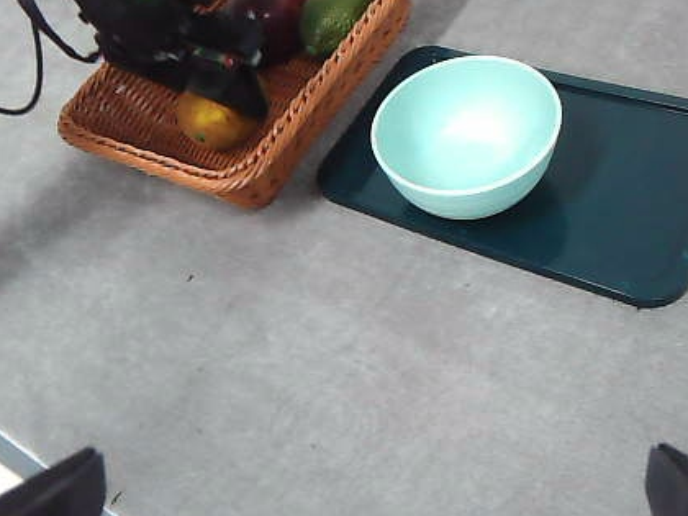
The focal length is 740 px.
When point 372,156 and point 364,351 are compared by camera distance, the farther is point 372,156.
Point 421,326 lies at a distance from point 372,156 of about 15 cm.
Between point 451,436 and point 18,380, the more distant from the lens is point 18,380.
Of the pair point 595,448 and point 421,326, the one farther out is point 421,326.
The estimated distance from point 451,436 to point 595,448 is 8 cm.
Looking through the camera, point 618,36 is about 56 cm away.
